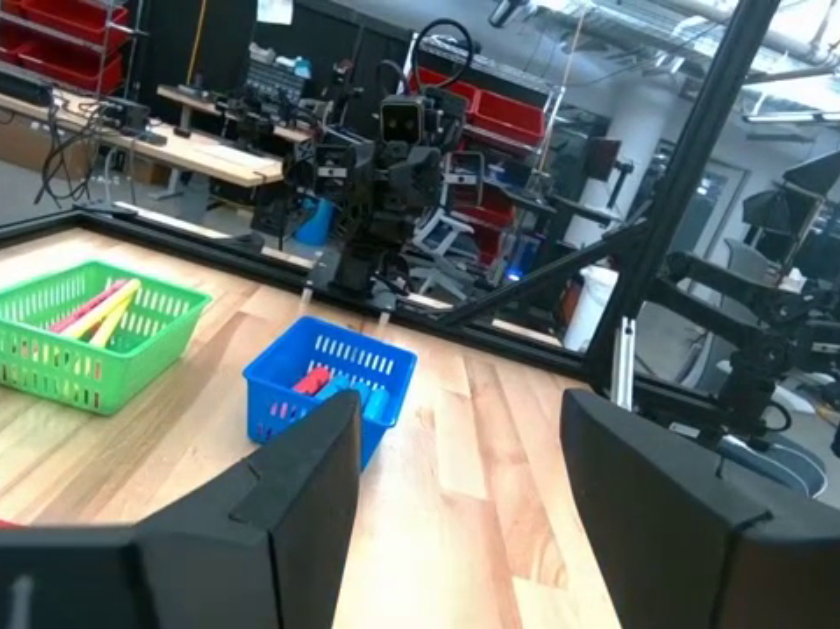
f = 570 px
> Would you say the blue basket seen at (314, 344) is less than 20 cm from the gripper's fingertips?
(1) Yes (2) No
(2)
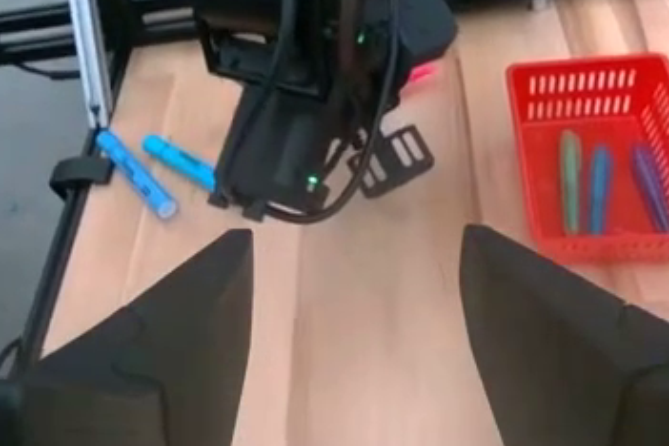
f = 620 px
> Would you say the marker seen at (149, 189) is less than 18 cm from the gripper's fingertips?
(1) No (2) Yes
(1)
